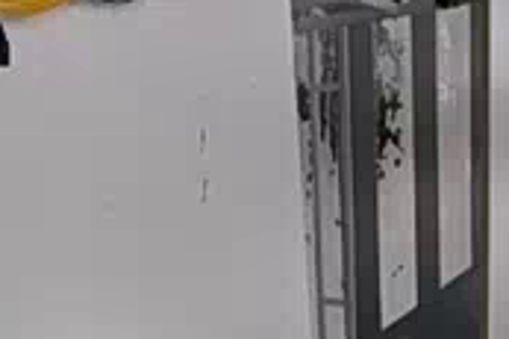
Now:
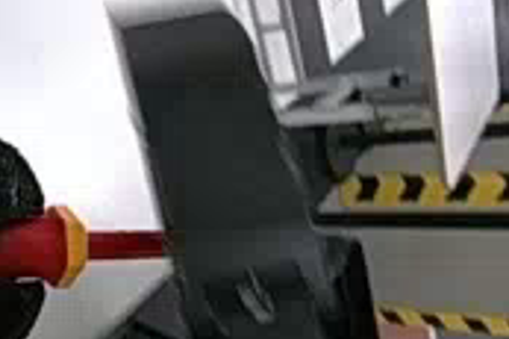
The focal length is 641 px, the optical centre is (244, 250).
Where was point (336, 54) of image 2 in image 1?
[387, 321]
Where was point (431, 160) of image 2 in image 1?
out of view
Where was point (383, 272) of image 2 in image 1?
out of view
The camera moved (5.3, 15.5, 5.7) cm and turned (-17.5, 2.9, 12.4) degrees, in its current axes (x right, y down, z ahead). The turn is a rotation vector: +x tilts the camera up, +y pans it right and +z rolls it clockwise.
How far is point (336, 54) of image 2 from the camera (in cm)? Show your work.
Same point in image 1: (387, 321)
Lens distortion: small
With the camera's turn undone = (387, 321) rotated by (17.5, -2.9, -12.4) degrees = (346, 96)
Parallax in y = 96 - 54 = 42 px
Pixels from centre = 96 - 250 = -154 px
Depth = (focal length * move down - pixels from centre * move ahead) / parallax = (641 * 15.5 - (-154) * 5.7) / 42 = (9935.5 - (-877.8)) / 42 = 10813.3 / 42 = 257.5 cm
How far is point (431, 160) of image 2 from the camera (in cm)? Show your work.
Same point in image 1: out of view, so can't triangulate
Depth by eye: about 259.0 cm
